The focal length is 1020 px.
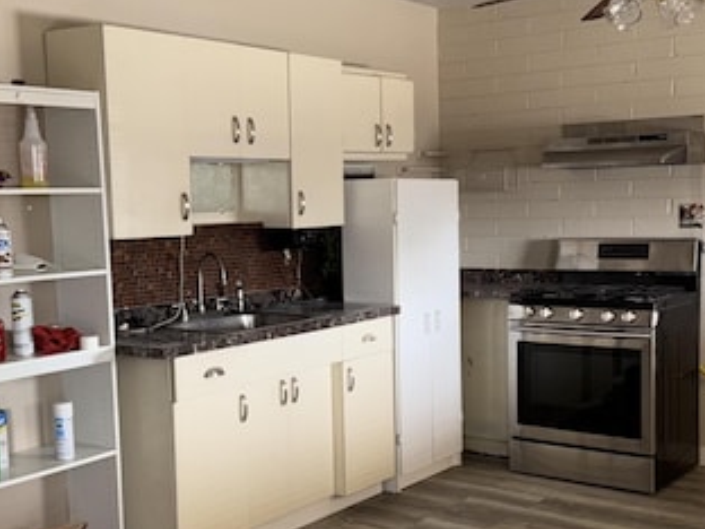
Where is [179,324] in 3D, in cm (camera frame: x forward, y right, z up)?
(437, -74, -26)

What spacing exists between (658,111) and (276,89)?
2.16 metres

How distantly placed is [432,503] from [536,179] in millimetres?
2014

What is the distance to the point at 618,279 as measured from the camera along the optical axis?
18.2ft

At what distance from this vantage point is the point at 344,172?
5189 mm

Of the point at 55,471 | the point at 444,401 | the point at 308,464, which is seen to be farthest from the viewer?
the point at 444,401

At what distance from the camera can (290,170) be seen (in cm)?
457

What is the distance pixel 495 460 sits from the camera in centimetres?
555

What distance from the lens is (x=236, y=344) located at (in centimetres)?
394

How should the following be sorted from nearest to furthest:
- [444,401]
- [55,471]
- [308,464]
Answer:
[55,471] < [308,464] < [444,401]

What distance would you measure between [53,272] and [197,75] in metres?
0.99

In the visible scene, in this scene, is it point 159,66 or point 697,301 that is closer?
point 159,66

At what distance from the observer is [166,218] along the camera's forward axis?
396 centimetres

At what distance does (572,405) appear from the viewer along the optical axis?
200 inches

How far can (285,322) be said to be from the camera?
437cm

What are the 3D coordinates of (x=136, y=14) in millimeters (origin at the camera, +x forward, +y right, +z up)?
(4194, -876, 1012)

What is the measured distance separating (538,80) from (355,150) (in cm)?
137

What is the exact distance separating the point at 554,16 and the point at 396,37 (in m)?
0.88

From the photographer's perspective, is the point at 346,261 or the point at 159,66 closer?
the point at 159,66

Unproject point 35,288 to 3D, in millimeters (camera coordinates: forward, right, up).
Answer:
(3877, -1205, -92)

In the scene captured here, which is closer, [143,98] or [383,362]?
[143,98]

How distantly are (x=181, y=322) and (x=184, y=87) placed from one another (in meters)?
1.03

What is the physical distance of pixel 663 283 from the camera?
5.39 m
